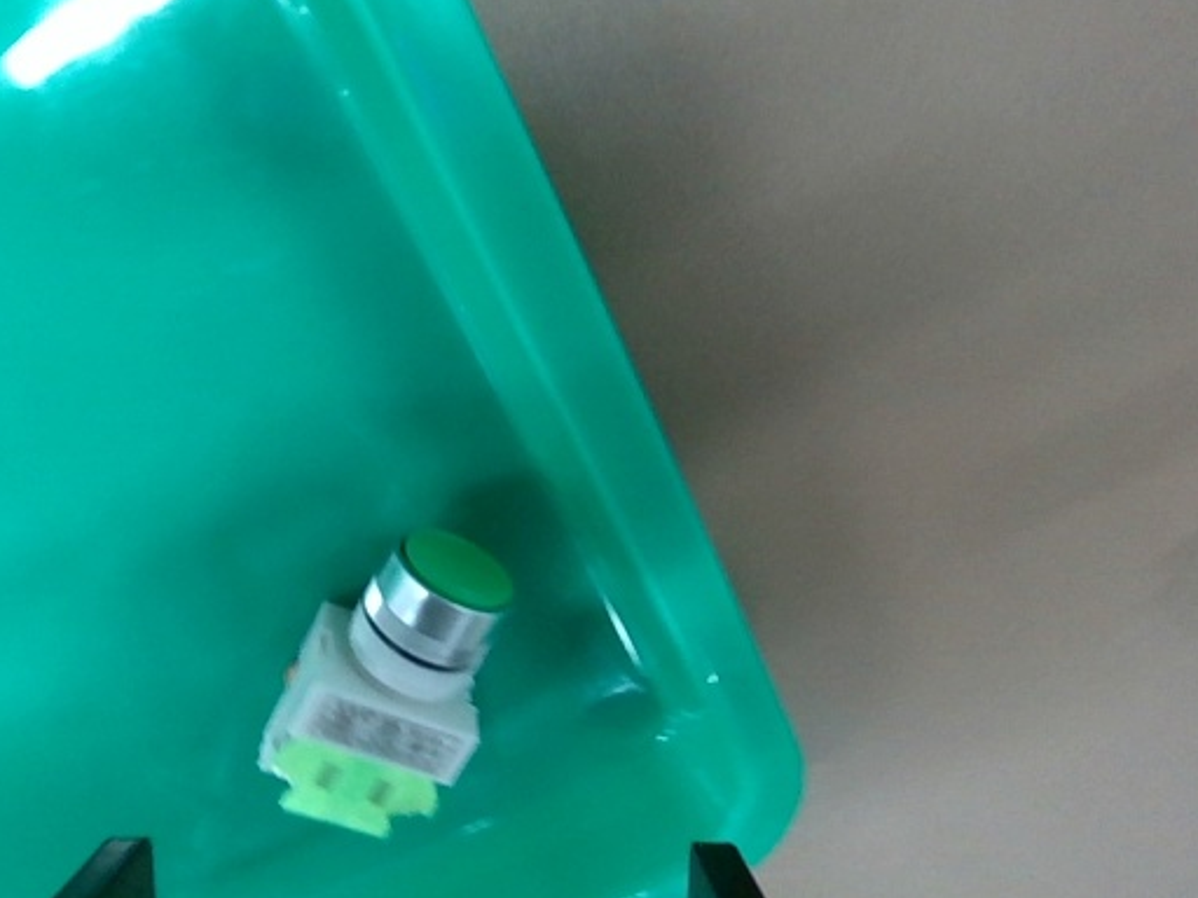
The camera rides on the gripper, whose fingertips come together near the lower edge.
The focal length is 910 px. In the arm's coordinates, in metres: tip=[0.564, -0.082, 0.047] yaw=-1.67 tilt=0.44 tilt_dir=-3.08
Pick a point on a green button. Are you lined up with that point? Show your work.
Green button: pixel (394, 674)
Spot straight below the gripper: (421, 756)
Error right in the image ≈ -0.005 m
Error up in the image ≈ 0.020 m
Image right, in the arm's axes = (cos(yaw), sin(yaw)) = (cos(-1.67), sin(-1.67)) = (-0.099, -0.995)
Image up, in the arm's axes = (-sin(yaw), cos(yaw)) = (0.995, -0.099)
Move = error right × image right + error up × image up = -0.005 × (-0.099, -0.995) + 0.020 × (0.995, -0.099) = (0.020, 0.003) m
Target = tip + move = (0.564, -0.082) + (0.020, 0.003) = (0.584, -0.079) m
Distance to move = √(0.020² + 0.003²) = 0.02022 m
Lined up (within 0.02 m)? 0.02022 ≥ 0.02, so no
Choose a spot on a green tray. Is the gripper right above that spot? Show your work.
Green tray: pixel (8, 417)
Spot straight below the gripper: (421, 756)
Error right in the image ≈ -0.077 m
Error up in the image ≈ 0.066 m
Image right, in the arm's axes = (cos(yaw), sin(yaw)) = (cos(-1.67), sin(-1.67)) = (-0.099, -0.995)
Image up, in the arm's axes = (-sin(yaw), cos(yaw)) = (0.995, -0.099)
Move = error right × image right + error up × image up = -0.077 × (-0.099, -0.995) + 0.066 × (0.995, -0.099) = (0.073, 0.070) m
Target = tip + move = (0.564, -0.082) + (0.073, 0.070) = (0.637, -0.012) m
Distance to move = √(0.073² + 0.070²) = 0.101 m
Lined up (within 0.02 m)? 0.101 ≥ 0.02, so no
